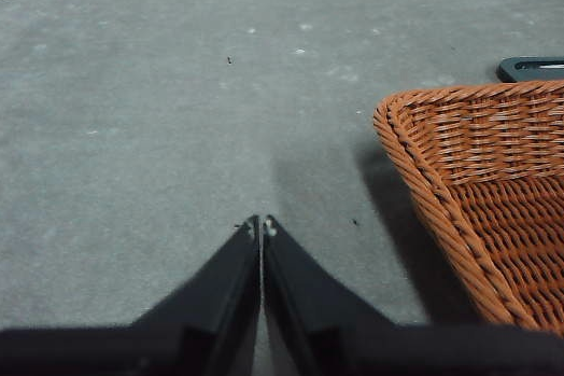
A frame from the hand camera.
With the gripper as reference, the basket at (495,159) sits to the right.
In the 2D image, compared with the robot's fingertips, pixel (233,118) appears higher.
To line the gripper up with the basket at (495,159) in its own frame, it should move 15.1 cm right and 5.5 cm down.
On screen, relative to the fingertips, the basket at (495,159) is higher.
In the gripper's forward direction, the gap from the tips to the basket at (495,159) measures 17.5 cm.
